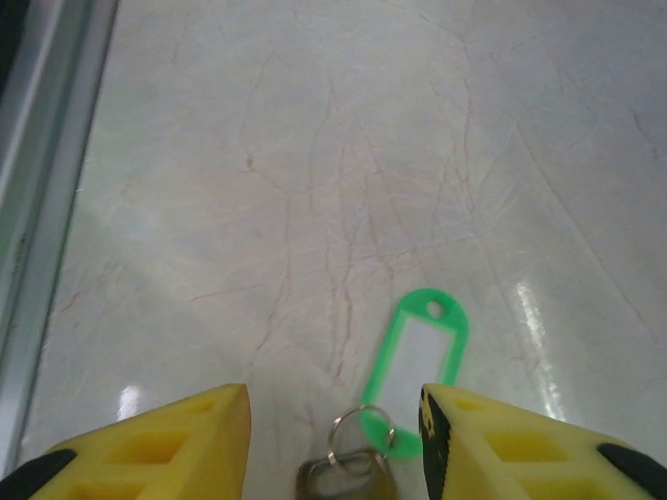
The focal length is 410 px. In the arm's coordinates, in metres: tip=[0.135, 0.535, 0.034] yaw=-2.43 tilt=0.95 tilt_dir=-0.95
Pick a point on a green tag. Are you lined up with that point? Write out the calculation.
Green tag: at (422, 348)
Spot straight below the gripper: (327, 414)
Offset right in the image: about 0.027 m
Offset up in the image: about 0.018 m
Image right, in the arm's axes = (cos(yaw), sin(yaw)) = (cos(-2.43), sin(-2.43)) = (-0.757, -0.653)
Image up, in the arm's axes = (-sin(yaw), cos(yaw)) = (0.653, -0.757)
Move = offset right * image right + offset up * image up = 0.027 * (-0.757, -0.653) + 0.018 * (0.653, -0.757) = (-0.009, -0.031) m
Target = tip + move = (0.135, 0.535) + (-0.009, -0.031) = (0.126, 0.504) m
Length of the move = sqrt((-0.009)^2 + (-0.031)^2) = 0.032 m
Lined up (within 0.02 m)? 0.032 >= 0.02, so no
